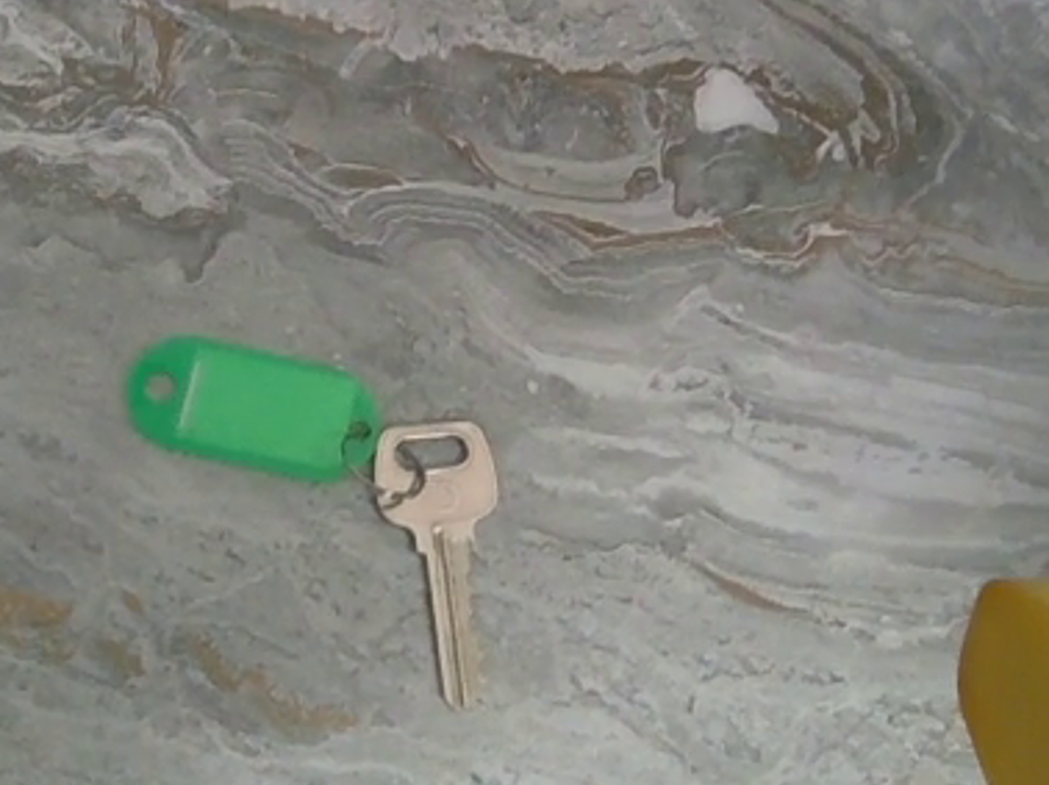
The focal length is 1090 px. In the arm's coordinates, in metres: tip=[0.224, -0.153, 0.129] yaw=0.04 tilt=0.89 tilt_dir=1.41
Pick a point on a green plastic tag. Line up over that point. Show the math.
Green plastic tag: pixel (251, 409)
Spot straight below the gripper: (263, 689)
Error right in the picture ≈ -0.006 m
Error up in the picture ≈ 0.050 m
Picture right, in the arm's axes = (cos(yaw), sin(yaw)) = (cos(0.04), sin(0.04)) = (0.999, 0.040)
Picture up, in the arm's axes = (-sin(yaw), cos(yaw)) = (-0.040, 0.999)
Move = error right × picture right + error up × picture up = -0.006 × (0.999, 0.040) + 0.050 × (-0.040, 0.999) = (-0.008, 0.050) m
New position = tip + move = (0.224, -0.153) + (-0.008, 0.050) = (0.216, -0.103) m
Length of the move = √((-0.008)² + 0.050²) = 0.051 m
Lined up before the move (within 0.02 m)? 0.051 ≥ 0.02, so no
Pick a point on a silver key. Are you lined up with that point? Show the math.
Silver key: pixel (442, 536)
Spot straight below the gripper: (263, 689)
Error right in the picture ≈ 0.032 m
Error up in the picture ≈ 0.028 m
Picture right, in the arm's axes = (cos(yaw), sin(yaw)) = (cos(0.04), sin(0.04)) = (0.999, 0.040)
Picture up, in the arm's axes = (-sin(yaw), cos(yaw)) = (-0.040, 0.999)
Move = error right × picture right + error up × picture up = 0.032 × (0.999, 0.040) + 0.028 × (-0.040, 0.999) = (0.031, 0.029) m
New position = tip + move = (0.224, -0.153) + (0.031, 0.029) = (0.255, -0.124) m
Length of the move = √(0.031² + 0.029²) = 0.042 m
Lined up (within 0.02 m)? 0.042 ≥ 0.02, so no
